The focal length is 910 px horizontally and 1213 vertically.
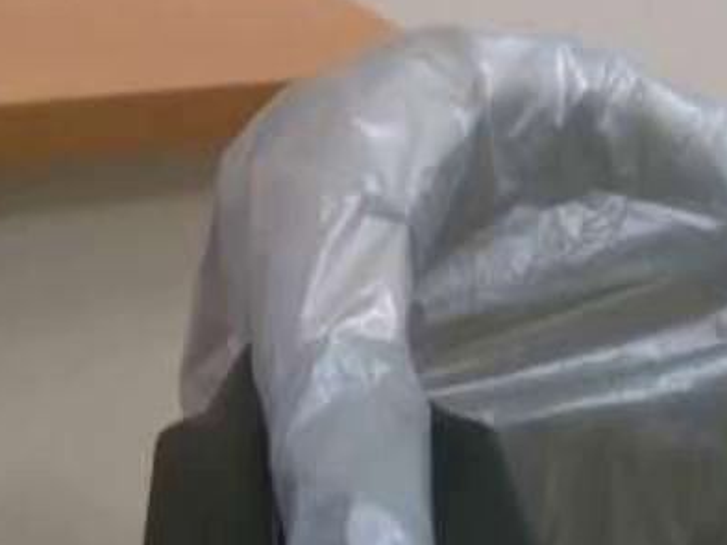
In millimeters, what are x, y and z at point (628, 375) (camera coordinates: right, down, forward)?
(43, 13, 155)

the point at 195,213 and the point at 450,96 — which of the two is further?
the point at 195,213

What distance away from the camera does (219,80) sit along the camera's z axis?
28.3cm

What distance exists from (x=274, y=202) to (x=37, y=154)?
0.516 feet

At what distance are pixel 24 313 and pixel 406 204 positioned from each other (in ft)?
0.63

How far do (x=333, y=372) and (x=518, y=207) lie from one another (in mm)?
45

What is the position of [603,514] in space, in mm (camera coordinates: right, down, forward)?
(41, 32, 163)

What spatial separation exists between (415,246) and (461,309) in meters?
0.02

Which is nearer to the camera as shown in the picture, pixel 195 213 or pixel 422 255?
pixel 422 255

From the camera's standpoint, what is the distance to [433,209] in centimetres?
13.1

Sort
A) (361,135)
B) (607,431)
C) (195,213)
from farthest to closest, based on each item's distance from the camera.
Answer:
(195,213) > (607,431) > (361,135)

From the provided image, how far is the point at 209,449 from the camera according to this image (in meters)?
0.11

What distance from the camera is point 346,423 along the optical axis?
10.9 centimetres

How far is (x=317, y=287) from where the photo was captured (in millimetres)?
116

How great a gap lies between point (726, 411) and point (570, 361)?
0.03m

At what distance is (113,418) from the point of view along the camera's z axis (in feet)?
1.00

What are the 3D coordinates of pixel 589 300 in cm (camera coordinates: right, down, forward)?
(3.5, 0.4, 15.1)

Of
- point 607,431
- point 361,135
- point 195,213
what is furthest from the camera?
point 195,213

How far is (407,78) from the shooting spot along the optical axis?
13.4 cm

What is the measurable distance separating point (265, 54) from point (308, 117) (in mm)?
182

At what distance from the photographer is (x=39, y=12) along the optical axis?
0.34 meters

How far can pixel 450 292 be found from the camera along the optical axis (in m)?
0.14

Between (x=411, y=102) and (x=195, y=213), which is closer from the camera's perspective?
(x=411, y=102)
